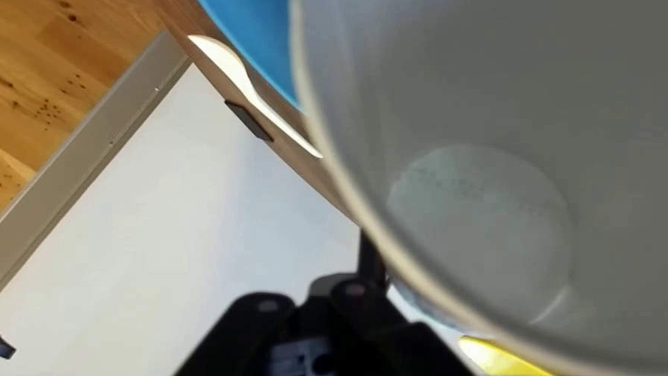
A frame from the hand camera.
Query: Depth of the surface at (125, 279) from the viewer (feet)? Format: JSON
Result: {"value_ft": 5.6}
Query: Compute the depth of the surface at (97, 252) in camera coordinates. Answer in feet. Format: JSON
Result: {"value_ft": 5.7}
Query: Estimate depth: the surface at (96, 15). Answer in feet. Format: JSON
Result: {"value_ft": 6.7}
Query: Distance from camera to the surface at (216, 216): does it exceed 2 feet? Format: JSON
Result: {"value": true}
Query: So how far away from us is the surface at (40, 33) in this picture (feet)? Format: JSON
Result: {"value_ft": 6.6}
